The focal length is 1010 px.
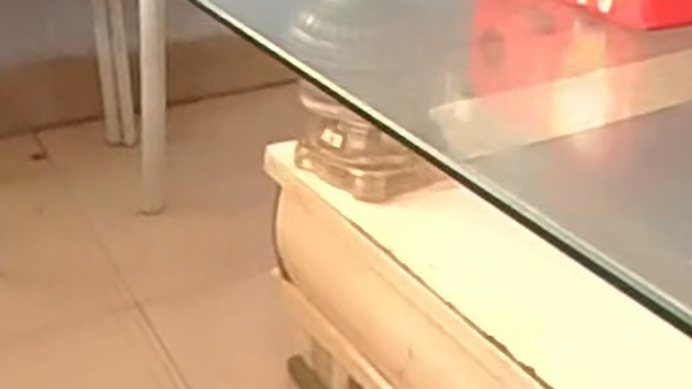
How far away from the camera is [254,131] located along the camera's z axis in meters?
1.430

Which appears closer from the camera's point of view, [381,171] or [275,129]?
[381,171]

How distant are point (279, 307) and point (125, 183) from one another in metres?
0.350

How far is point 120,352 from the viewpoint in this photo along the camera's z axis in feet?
3.643

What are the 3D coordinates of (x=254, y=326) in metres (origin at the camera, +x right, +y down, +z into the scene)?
(-0.101, 0.145, 1.132)

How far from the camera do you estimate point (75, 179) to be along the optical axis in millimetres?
1413

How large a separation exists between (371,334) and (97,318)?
422 mm

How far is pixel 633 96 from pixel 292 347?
49.2cm

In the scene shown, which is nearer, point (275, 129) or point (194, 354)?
point (194, 354)

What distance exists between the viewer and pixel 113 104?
58.46 inches

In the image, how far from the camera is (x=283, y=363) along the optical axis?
1076mm

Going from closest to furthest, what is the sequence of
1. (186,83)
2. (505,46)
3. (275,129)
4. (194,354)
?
(505,46) → (194,354) → (275,129) → (186,83)

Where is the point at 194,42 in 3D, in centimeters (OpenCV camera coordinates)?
(-22.0, -22.0, 146.7)

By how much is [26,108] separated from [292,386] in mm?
703

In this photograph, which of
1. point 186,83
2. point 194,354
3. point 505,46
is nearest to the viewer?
point 505,46

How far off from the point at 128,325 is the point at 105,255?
0.139 m

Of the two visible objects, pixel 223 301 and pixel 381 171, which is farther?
pixel 223 301

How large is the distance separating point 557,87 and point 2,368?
673 millimetres

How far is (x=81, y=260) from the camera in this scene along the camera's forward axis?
4.131ft

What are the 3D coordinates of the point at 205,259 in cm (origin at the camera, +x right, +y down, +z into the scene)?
(-17.0, 7.8, 124.4)

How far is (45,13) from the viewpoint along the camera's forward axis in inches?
55.77

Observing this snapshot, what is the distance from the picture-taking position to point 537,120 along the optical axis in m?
1.148

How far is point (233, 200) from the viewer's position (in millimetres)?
1321
